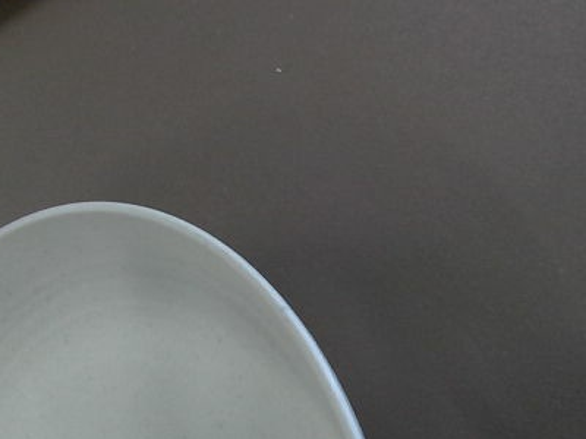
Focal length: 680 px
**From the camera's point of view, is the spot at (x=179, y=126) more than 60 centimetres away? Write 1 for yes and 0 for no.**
0

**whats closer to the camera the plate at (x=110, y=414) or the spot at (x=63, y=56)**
the plate at (x=110, y=414)

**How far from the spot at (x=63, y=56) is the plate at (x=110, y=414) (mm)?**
147 millimetres

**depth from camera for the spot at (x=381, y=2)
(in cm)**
22.5 centimetres

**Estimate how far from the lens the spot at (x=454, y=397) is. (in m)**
0.184 metres

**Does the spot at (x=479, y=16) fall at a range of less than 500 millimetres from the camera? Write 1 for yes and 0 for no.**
1

